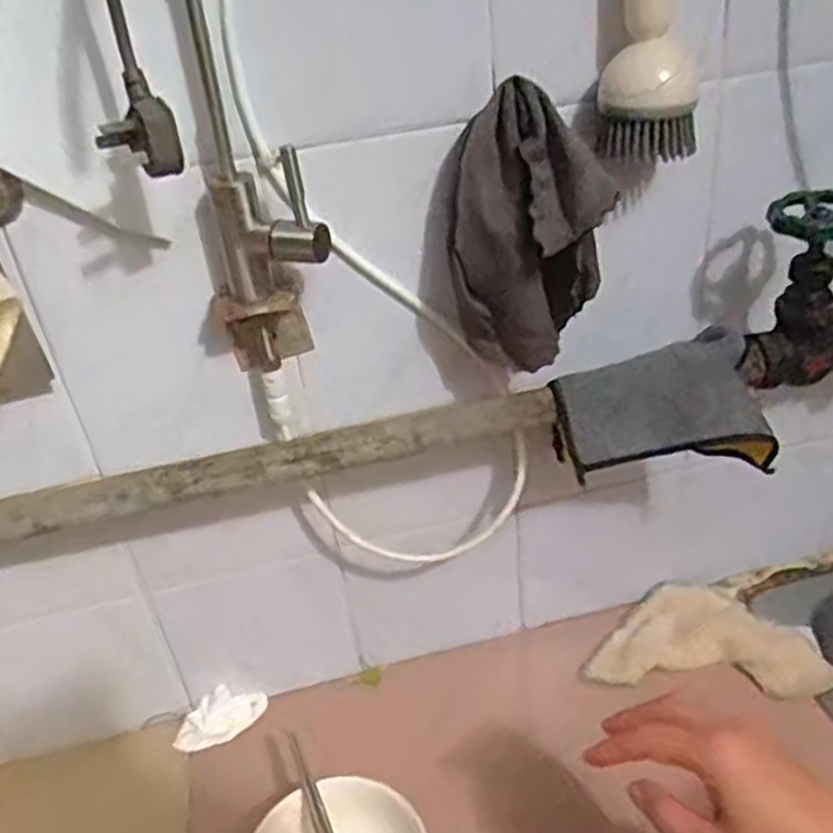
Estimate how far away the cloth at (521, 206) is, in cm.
48.5
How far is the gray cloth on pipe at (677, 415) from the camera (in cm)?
54.6
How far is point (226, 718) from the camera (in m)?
0.681
